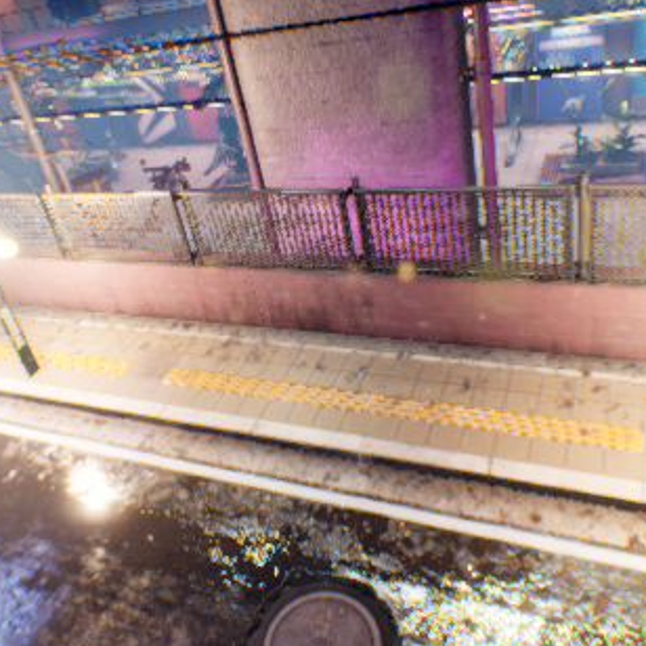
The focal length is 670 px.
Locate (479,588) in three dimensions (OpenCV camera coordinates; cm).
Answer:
(136, 234, 638)

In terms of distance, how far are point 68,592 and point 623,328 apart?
663cm

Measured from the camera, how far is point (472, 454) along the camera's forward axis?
7.36 m

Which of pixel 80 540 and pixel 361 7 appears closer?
pixel 80 540

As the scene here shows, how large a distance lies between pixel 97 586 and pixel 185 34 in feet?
87.3

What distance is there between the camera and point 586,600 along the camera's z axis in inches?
242

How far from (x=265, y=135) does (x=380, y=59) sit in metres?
2.15

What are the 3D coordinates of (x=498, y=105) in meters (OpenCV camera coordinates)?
(7.59, -9.69, 29.53)

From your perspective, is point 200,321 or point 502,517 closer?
point 502,517

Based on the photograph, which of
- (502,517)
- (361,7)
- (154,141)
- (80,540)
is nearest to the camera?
(502,517)

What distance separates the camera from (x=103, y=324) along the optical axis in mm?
10831

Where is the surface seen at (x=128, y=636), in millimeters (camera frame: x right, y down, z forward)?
(-1873, 2943, 6518)

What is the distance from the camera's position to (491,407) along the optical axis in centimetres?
785

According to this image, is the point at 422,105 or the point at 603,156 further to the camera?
the point at 603,156

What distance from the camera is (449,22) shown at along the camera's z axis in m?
8.38

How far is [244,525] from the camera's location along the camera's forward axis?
7354 mm

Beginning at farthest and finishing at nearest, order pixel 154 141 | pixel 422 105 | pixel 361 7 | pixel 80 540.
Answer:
pixel 154 141 → pixel 422 105 → pixel 361 7 → pixel 80 540

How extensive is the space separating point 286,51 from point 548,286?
4605 mm

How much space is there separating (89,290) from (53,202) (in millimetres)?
1648

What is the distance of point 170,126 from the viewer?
36.2 m

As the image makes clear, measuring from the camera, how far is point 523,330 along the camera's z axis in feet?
27.2

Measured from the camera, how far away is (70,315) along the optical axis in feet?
36.8

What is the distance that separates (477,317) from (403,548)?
9.78ft
